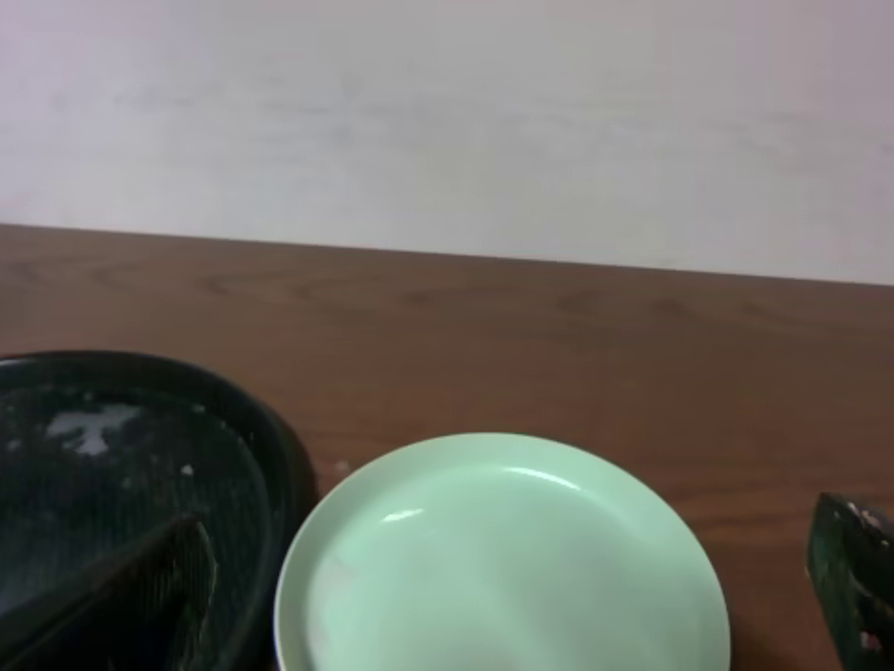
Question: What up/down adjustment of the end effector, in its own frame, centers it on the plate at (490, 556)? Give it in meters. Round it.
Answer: Down: 0.15 meters.

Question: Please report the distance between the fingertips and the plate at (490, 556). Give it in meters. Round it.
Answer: 0.21 meters.

